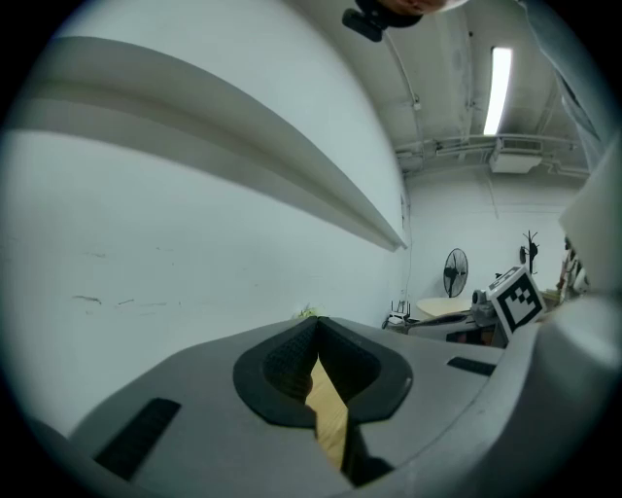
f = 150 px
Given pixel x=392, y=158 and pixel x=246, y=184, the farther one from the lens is pixel x=392, y=158.
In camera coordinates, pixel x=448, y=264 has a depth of 6.6 feet.
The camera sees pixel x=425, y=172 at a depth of 8.7 feet.
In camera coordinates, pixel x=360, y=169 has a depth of 2.3 feet.
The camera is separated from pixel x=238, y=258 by 1.3 feet.
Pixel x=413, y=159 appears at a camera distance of 7.8 feet.
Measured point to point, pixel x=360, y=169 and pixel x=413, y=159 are 9.4 feet apart.
